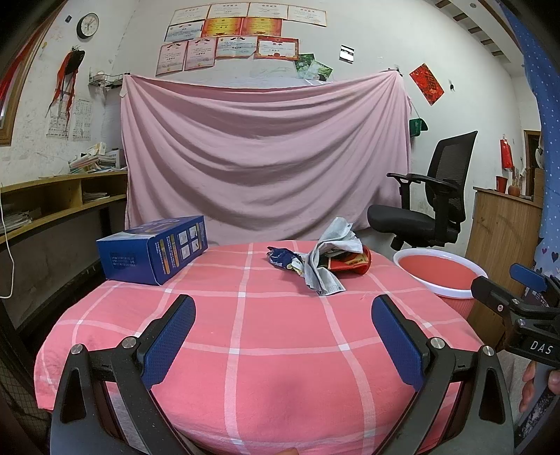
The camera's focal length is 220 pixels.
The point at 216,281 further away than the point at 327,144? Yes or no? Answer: no
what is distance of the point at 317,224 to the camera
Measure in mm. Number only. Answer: 1284
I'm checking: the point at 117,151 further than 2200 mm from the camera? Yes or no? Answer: no
